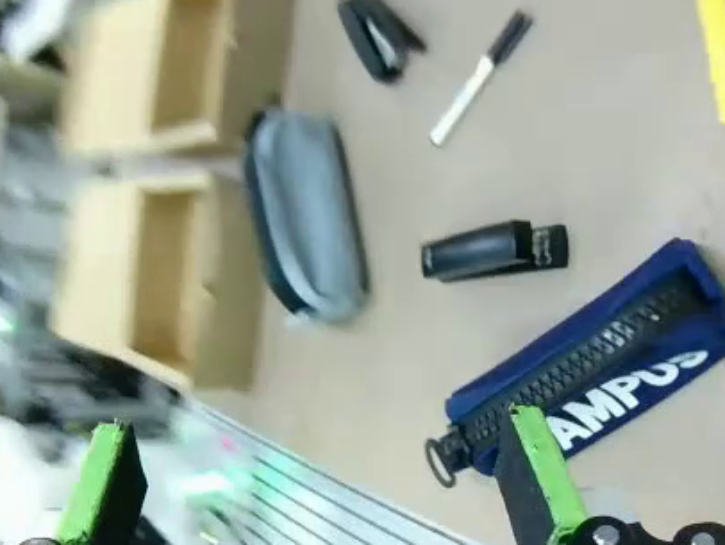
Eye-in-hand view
The stapler near 495,251 sits 45.6 cm from the camera.
Measured from the camera, the navy case near 591,361 is 35.5 cm away.
Comparing point 16,318 with point 315,352, the object at greater depth is point 16,318.
